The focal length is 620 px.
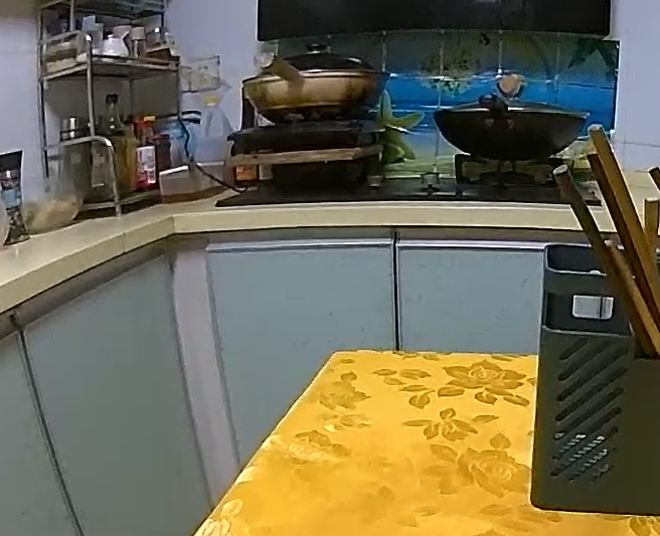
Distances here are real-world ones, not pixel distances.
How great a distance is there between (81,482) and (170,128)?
98.4 centimetres

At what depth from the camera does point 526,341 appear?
1056mm

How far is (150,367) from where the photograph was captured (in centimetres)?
112.5

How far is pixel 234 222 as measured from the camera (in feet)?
3.768

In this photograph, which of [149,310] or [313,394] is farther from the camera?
[149,310]

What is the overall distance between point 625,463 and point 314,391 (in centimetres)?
31.5

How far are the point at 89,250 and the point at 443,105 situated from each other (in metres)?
0.973

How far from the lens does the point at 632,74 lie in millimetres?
1397

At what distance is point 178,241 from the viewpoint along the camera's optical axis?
1.193 m

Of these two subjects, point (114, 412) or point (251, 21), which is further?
point (251, 21)

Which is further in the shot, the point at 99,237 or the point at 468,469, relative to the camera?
the point at 99,237

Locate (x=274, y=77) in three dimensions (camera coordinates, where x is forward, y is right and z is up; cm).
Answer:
(124.2, -12.7, 39.3)

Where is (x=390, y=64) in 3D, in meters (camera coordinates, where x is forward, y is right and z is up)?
(1.555, 0.134, 0.531)

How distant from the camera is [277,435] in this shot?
0.502m

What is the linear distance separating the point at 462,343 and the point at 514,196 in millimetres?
289

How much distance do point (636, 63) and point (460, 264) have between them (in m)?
0.817

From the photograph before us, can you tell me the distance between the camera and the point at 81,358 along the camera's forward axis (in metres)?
0.918

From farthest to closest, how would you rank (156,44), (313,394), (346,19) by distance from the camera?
(156,44) → (346,19) → (313,394)

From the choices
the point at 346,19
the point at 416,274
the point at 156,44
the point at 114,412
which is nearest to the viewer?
the point at 114,412

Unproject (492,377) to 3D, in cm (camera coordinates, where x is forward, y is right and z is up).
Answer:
(57.8, 15.6, -10.5)

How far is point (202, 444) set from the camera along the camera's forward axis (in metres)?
1.295

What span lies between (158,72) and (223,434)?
0.956 m

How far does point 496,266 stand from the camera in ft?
3.420
